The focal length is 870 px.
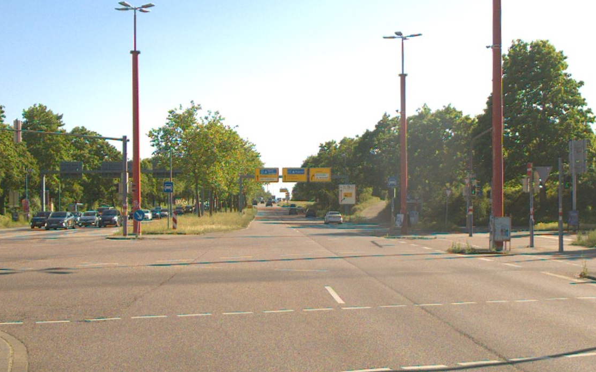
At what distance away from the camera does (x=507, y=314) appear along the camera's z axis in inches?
527

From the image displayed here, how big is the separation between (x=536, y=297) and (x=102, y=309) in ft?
25.9

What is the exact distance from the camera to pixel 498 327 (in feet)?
38.9

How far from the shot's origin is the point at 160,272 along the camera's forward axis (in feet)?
69.4

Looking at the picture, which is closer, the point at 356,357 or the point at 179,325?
the point at 356,357

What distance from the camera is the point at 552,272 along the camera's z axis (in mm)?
21723

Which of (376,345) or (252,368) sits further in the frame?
(376,345)

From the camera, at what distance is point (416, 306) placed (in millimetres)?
14429

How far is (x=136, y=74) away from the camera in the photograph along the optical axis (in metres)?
50.2

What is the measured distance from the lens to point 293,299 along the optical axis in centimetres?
1517

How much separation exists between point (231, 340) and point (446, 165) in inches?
2685

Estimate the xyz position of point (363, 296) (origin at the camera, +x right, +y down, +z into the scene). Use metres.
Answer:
(1.20, 1.92, 15.80)

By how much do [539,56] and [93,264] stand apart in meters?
53.1

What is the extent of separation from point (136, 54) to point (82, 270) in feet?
99.9

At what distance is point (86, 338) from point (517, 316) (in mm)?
6395

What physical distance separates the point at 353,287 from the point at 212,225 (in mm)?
41681

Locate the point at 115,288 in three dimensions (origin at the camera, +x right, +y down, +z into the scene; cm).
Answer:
(-357, 192, 1689)

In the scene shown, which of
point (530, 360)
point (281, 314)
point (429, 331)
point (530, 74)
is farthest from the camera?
point (530, 74)

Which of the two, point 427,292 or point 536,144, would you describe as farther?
point 536,144

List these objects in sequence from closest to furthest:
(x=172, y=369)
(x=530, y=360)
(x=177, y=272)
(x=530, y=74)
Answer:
(x=172, y=369), (x=530, y=360), (x=177, y=272), (x=530, y=74)

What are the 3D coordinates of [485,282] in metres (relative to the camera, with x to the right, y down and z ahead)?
(4.11, 2.01, 19.02)

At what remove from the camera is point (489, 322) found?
40.7ft

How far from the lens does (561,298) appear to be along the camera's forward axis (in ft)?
51.7
